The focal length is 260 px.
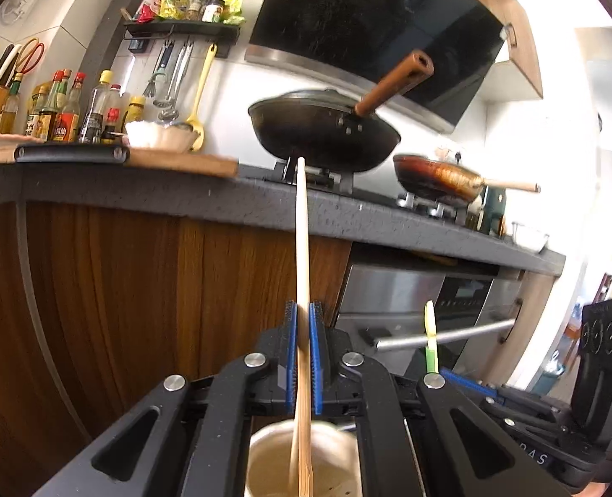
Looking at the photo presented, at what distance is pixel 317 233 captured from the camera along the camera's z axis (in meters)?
0.289

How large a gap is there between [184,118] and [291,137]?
45.8cm

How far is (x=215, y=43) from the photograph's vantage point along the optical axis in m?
0.598

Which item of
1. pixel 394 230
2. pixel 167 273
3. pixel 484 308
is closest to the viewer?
pixel 167 273

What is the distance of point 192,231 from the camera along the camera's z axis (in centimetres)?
27.2

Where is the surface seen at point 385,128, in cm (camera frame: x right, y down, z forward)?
(15.8, -23.8, 45.8)

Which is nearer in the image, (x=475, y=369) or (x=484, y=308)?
(x=484, y=308)

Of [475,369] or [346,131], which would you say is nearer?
[346,131]

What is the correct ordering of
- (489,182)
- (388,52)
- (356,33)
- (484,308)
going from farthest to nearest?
(388,52)
(356,33)
(489,182)
(484,308)

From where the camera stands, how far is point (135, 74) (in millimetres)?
576

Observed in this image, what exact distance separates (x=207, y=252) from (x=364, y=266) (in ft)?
0.692

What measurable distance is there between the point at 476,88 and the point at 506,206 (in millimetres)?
577

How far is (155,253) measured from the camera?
0.265 m

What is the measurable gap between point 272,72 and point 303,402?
0.925 m

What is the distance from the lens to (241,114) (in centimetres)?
74.7

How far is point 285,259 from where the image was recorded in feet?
1.036

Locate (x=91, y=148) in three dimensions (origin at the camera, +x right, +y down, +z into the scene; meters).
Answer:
(-0.165, -0.077, 0.136)

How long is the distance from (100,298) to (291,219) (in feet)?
0.888

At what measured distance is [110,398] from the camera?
29.2cm

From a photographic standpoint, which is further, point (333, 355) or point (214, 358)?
point (214, 358)

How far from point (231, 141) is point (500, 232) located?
1149 millimetres

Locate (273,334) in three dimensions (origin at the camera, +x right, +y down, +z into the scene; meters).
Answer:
(-0.012, 0.033, 0.095)

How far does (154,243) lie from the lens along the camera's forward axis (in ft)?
0.858
